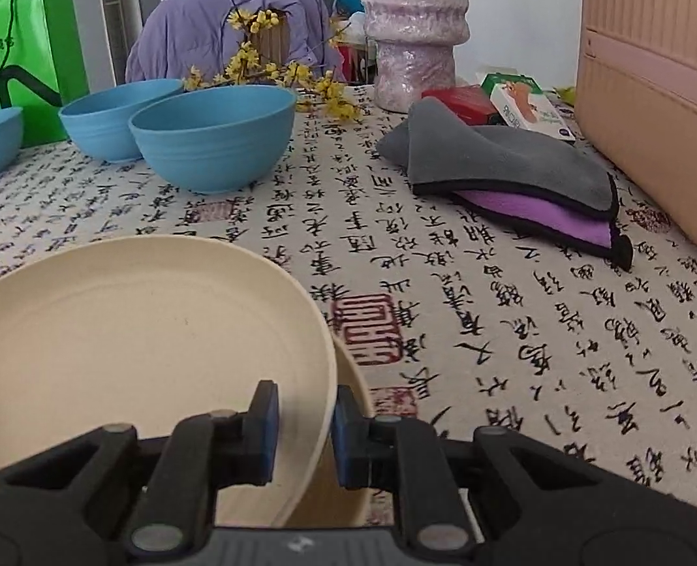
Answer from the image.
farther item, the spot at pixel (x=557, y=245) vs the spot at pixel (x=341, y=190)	spot at pixel (x=341, y=190)
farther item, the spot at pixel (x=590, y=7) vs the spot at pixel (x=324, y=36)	spot at pixel (x=324, y=36)
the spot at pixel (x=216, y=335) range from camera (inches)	7.2
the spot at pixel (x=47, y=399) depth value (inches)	6.7
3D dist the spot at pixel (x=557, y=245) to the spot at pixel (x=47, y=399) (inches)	12.7
